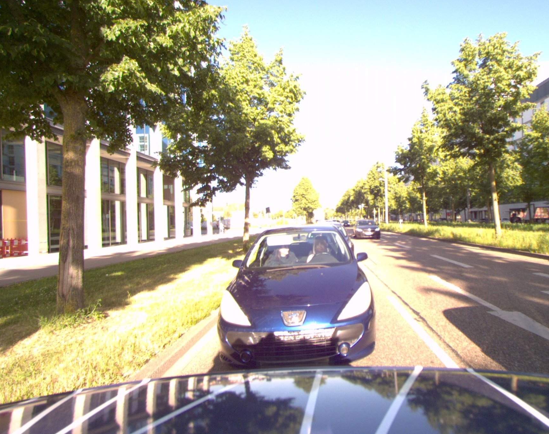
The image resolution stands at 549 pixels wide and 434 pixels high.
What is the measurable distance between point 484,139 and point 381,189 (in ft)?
92.5

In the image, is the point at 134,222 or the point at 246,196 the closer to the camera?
the point at 246,196

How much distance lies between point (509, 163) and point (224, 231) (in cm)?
3872

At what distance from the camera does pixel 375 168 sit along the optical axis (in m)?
41.7

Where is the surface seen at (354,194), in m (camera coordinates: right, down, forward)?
(17.70, -4.88, 60.96)

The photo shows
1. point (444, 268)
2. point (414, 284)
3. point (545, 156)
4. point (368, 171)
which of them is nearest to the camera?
point (414, 284)

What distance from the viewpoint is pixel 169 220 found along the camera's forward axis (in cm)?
3351

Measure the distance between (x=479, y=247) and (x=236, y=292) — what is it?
1328 centimetres

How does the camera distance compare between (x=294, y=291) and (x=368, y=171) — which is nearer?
(x=294, y=291)

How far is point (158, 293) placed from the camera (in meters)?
7.33

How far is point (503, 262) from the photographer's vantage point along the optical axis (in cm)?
887

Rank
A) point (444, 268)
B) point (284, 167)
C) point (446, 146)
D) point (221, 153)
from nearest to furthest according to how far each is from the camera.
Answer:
point (444, 268) < point (221, 153) < point (446, 146) < point (284, 167)

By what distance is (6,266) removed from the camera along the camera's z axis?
44.9 feet

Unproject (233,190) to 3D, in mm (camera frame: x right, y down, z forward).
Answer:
(-2217, -1559, 17529)

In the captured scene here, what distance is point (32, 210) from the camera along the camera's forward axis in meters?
16.9

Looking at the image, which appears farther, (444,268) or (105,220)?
(105,220)

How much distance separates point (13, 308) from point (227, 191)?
1101cm

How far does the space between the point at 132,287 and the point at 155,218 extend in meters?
20.9

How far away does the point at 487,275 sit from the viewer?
711cm

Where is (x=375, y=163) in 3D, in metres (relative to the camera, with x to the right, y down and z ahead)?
(15.67, -8.21, 42.44)

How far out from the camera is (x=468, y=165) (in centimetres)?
3103

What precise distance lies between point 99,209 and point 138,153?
20.9ft

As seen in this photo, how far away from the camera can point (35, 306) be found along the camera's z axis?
22.6ft
